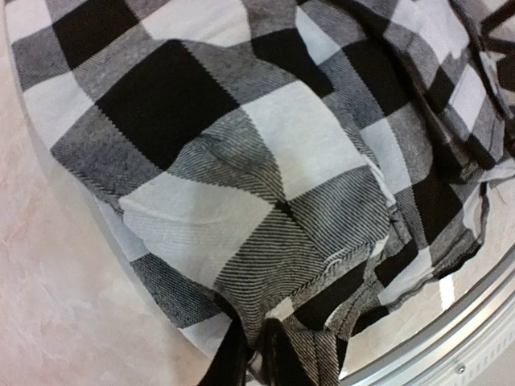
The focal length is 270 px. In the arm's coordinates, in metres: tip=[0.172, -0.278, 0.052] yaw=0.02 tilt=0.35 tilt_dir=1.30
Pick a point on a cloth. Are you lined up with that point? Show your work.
Cloth: at (292, 158)
Going straight down, the gripper lands at: (246, 277)
Gap right in the image ~ 0.013 m
Gap up in the image ~ 0.063 m
Image right, in the arm's axes = (cos(yaw), sin(yaw)) = (cos(0.02), sin(0.02)) = (1.000, 0.020)
Image up, in the arm's axes = (-sin(yaw), cos(yaw)) = (-0.020, 1.000)
Move = gap right * image right + gap up * image up = 0.013 * (1.000, 0.020) + 0.063 * (-0.020, 1.000) = (0.012, 0.063) m
New position = tip + move = (0.172, -0.278) + (0.012, 0.063) = (0.184, -0.215) m
Distance to move = sqrt(0.012**2 + 0.063**2) = 0.064 m
Lined up (within 0.02 m)? 0.064 >= 0.02, so no
